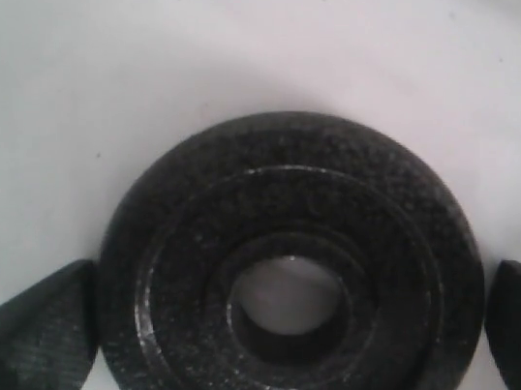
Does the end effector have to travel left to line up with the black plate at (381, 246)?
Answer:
no
